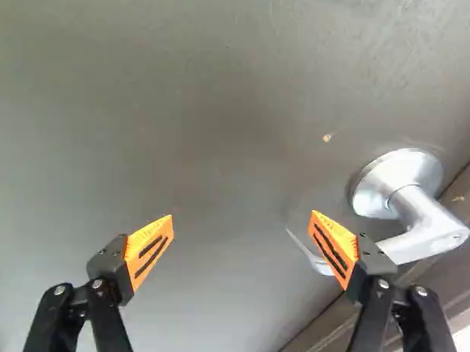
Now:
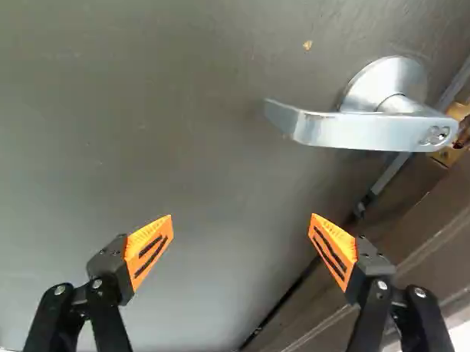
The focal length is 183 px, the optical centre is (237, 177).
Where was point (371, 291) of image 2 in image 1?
on the gripper
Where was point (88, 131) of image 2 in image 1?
[152, 184]
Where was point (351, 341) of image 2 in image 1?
on the gripper
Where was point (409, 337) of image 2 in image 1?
on the gripper
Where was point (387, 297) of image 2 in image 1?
on the gripper
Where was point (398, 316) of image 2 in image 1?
on the gripper
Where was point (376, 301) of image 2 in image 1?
on the gripper
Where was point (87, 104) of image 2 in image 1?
[155, 167]
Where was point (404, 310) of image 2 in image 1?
on the gripper
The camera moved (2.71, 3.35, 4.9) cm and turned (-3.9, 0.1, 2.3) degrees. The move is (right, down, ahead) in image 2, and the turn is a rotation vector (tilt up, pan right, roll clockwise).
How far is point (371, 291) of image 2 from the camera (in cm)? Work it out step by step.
Match in image 1: it moves with the camera, so can't triangulate
Depth ~ 10.0 cm
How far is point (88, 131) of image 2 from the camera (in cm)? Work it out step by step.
Match in image 1: (152, 184)
Lens distortion: small
Without the rotation = (152, 184) rotated by (3.9, -0.1, -2.3) degrees = (152, 175)
Parallax in x = 152 - 88 = 64 px
Pixels from centre = 152 - 237 = -85 px
Depth = (focal length * move right - pixels from centre * move ahead) / parallax = (183 * 2.71 - (-85) * 4.9) / 64 = (495.93 - (-416.5)) / 64 = 912.43 / 64 = 14.3 cm
